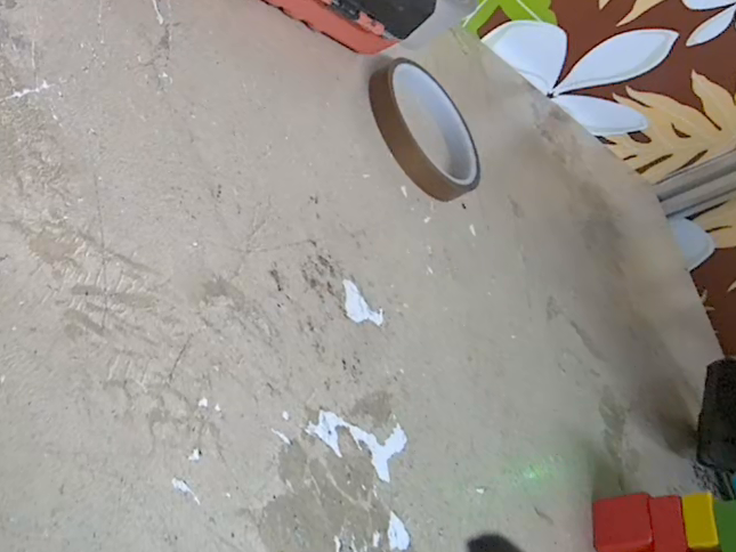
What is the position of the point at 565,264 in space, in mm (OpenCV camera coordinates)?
(133, -14, 663)

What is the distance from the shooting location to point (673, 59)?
2.784 ft

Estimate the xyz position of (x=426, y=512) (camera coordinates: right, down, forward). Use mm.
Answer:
(18, 96, 392)

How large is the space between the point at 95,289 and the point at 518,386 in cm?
30.4

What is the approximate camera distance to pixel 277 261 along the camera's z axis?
369mm

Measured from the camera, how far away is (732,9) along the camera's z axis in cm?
80.7

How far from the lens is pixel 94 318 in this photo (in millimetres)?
267

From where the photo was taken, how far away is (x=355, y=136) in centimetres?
47.8

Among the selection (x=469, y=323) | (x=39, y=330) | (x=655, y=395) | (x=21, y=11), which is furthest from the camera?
(x=655, y=395)

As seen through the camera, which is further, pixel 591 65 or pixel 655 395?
pixel 591 65

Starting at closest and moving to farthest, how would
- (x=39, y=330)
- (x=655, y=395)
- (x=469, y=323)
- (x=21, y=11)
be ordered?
1. (x=39, y=330)
2. (x=21, y=11)
3. (x=469, y=323)
4. (x=655, y=395)

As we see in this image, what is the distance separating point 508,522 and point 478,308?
11.8 centimetres

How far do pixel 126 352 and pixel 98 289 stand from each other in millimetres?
24

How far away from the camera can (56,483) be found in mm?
234

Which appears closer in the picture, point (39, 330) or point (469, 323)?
point (39, 330)

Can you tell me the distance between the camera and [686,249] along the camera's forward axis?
3.347 ft

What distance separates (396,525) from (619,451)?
262 mm

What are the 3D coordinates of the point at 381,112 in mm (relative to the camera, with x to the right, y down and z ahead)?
(5, -97, 507)

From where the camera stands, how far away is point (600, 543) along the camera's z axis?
50.9cm

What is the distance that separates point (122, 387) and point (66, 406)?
2.6 centimetres

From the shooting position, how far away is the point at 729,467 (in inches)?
24.52

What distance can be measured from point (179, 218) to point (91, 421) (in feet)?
0.32
